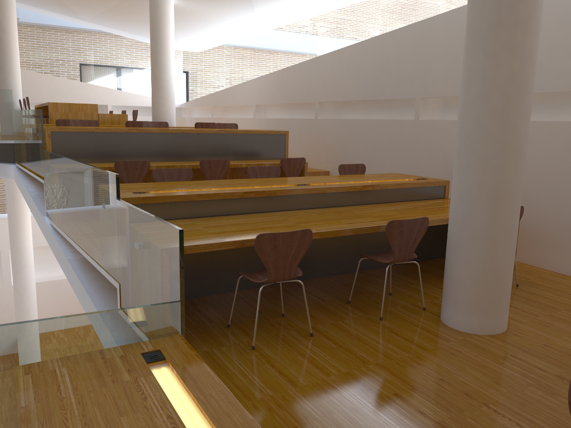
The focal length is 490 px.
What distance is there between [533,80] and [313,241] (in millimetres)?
2020

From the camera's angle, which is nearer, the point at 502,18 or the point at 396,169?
the point at 502,18

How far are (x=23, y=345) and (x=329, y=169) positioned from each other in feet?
19.2

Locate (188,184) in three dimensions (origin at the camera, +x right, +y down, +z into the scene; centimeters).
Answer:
(-81, -24, 412)

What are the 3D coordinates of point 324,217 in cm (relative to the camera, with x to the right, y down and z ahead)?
(30, 3, 378)

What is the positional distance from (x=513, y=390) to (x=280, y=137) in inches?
203

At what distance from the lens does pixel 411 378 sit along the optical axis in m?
2.60

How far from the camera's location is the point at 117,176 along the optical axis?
10.9 feet

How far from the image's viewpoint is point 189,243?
2.89m

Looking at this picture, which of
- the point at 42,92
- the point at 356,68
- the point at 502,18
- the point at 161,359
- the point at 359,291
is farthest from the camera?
the point at 42,92

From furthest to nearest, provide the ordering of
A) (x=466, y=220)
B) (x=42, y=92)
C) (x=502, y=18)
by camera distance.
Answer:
(x=42, y=92), (x=466, y=220), (x=502, y=18)

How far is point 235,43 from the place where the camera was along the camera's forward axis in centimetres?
1051

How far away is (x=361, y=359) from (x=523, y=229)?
9.48 feet

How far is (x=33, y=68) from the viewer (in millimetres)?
11713

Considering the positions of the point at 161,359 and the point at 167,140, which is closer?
the point at 161,359

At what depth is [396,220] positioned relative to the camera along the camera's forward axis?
129 inches

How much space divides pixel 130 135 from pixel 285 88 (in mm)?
3403

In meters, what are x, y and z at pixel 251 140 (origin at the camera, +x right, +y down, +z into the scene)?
(-0.47, -1.03, 6.89)

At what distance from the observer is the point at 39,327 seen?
225 cm

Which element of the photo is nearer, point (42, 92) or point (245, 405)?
point (245, 405)

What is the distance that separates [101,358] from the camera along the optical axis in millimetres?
2256

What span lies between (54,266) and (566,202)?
1207 centimetres

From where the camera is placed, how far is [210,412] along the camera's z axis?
6.10ft
